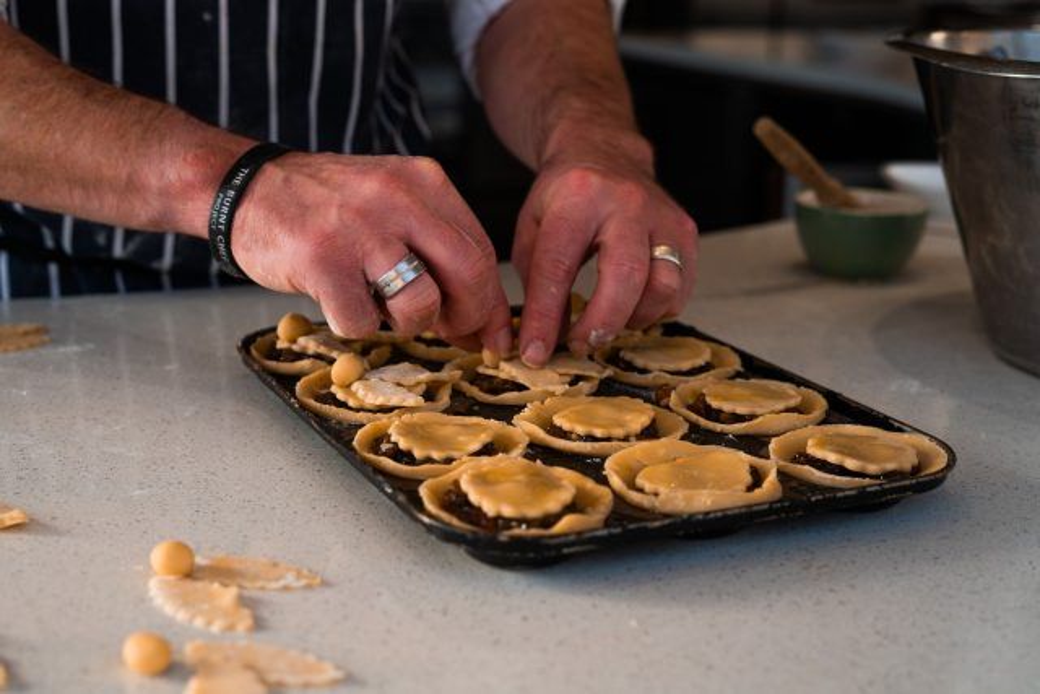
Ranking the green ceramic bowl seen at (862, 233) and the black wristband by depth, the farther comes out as the green ceramic bowl.
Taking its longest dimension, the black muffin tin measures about 1ft.
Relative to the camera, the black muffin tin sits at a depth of 3ft.
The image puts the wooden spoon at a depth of 5ft.
